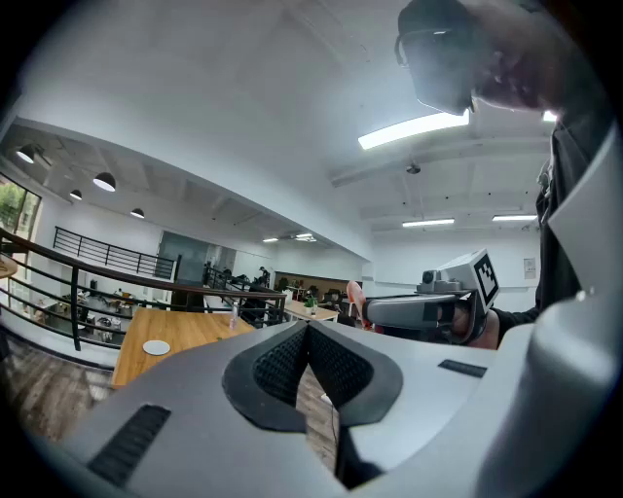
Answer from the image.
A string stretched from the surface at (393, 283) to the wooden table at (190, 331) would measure 4.42 m.
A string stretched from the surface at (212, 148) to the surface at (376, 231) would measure 4.26 m.
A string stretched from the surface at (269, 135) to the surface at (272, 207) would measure 1.10 m.
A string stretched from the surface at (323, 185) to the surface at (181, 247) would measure 5.61 m.
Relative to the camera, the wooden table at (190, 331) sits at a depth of 0.78 m.
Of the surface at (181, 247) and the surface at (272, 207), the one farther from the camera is the surface at (181, 247).
